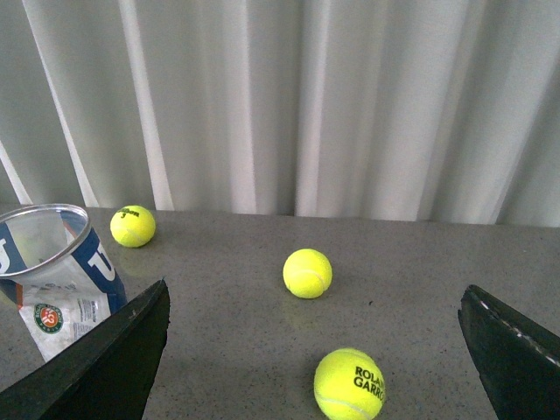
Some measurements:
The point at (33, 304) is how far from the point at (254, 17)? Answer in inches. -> Around 17.7in
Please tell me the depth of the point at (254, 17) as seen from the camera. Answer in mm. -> Around 499mm
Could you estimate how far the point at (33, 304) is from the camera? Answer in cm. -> Around 26.3cm
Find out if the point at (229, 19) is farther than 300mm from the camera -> Yes
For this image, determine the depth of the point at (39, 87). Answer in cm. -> Around 59.4cm
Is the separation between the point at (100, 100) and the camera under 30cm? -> No
